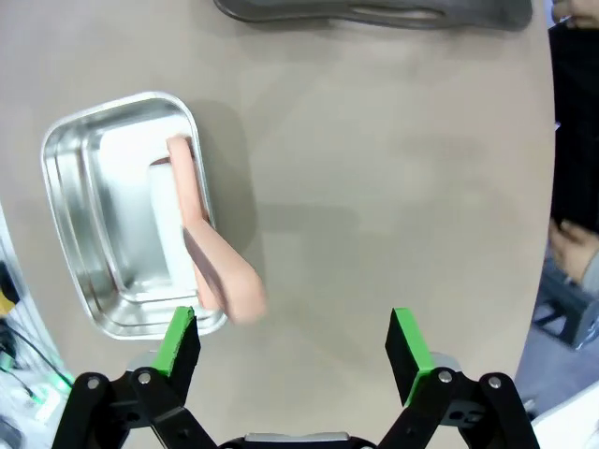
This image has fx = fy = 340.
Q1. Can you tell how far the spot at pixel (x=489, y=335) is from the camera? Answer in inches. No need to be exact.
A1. 14

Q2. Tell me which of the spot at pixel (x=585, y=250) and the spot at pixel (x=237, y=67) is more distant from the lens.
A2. spot at pixel (x=585, y=250)

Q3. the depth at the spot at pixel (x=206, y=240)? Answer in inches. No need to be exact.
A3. 7

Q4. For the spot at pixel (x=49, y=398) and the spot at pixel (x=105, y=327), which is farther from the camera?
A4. spot at pixel (x=49, y=398)

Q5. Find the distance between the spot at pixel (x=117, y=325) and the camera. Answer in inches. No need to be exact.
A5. 10

